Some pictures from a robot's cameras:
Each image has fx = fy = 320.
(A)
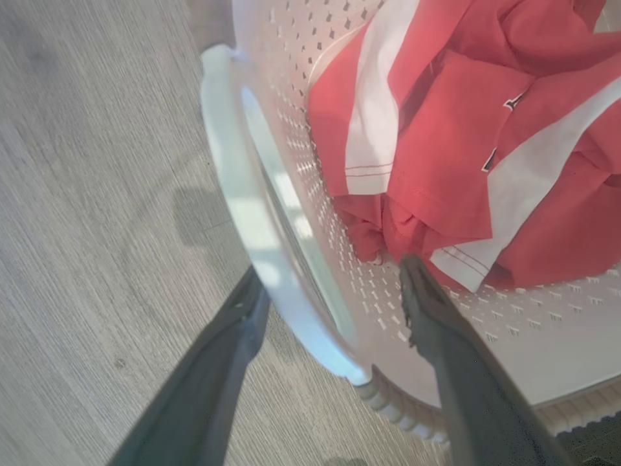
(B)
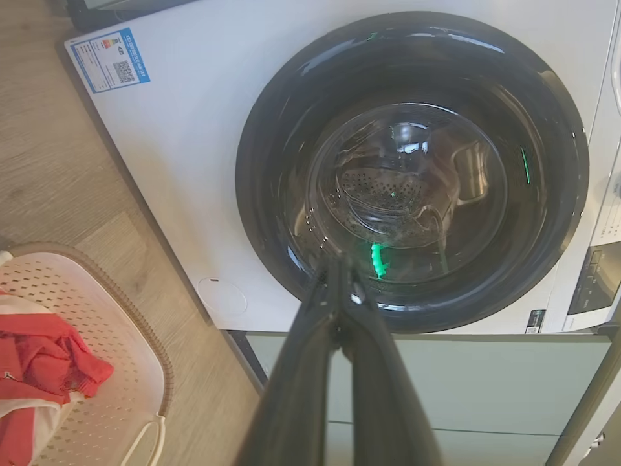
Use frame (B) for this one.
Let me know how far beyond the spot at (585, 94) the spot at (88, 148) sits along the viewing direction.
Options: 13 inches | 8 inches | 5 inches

8 inches

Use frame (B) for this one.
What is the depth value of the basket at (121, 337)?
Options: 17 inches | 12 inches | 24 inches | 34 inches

17 inches

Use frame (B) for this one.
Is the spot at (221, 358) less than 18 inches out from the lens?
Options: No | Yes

No

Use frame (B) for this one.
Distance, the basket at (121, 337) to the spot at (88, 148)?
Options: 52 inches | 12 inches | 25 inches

12 inches

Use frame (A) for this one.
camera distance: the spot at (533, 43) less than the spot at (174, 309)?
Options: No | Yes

Yes

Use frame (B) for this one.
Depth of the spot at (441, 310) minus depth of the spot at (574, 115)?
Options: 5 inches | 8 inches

8 inches

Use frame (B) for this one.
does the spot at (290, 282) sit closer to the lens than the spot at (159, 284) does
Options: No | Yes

Yes

